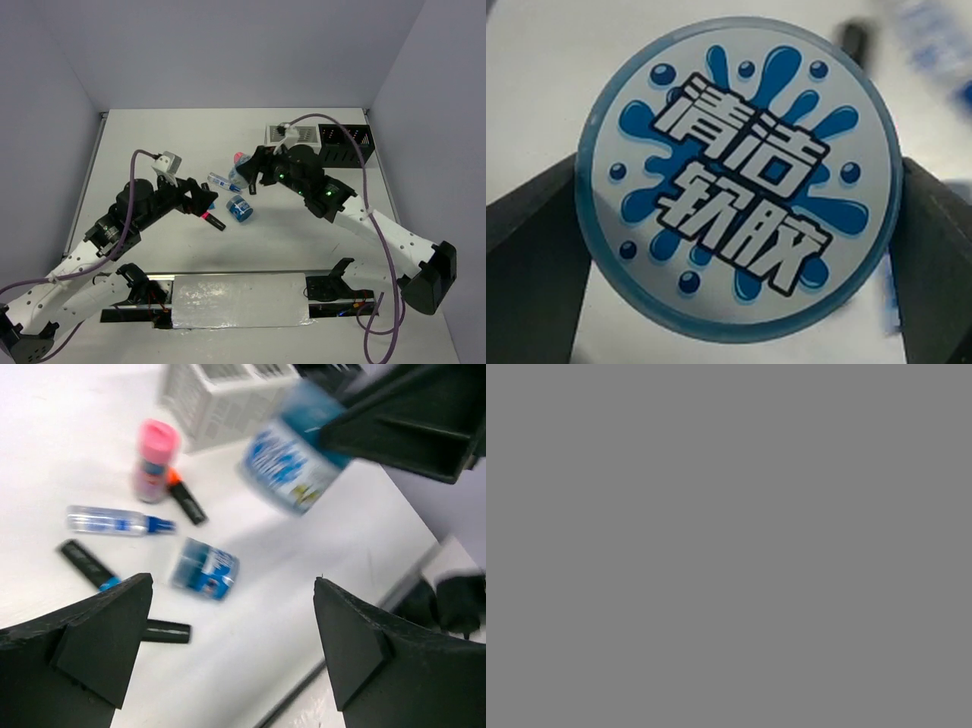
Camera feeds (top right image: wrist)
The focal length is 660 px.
(1) How wide is the labelled blue roll located at (739, 179), so I know how far to open the claw?
Solution: 60 mm
